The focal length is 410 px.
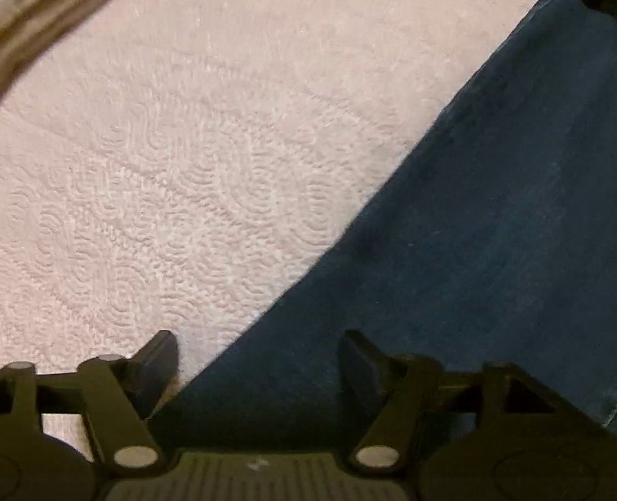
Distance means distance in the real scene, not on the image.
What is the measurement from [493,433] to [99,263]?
0.146 m

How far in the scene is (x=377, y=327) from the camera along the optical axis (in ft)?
0.429

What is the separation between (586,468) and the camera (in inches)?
2.13

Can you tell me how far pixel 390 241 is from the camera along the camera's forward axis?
0.457ft

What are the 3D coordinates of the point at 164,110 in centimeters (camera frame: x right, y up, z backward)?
(-6.5, 6.5, -17.3)

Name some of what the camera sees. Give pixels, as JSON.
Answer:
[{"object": "pink bedspread", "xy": [157, 137]}, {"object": "folded blue pants", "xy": [545, 220]}]

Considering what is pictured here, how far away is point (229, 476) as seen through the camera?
0.059 metres

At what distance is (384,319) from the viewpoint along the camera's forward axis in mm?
131

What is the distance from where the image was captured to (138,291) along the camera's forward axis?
145mm

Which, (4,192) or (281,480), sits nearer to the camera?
(281,480)

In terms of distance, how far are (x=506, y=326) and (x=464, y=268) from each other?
0.025 m

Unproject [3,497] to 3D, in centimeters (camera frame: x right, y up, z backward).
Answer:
(-4.6, -3.9, -4.2)

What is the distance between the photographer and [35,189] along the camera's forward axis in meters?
0.160

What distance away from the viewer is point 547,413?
0.071 meters

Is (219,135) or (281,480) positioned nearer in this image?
(281,480)

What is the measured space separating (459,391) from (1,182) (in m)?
0.212

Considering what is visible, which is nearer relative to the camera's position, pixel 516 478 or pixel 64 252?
pixel 516 478
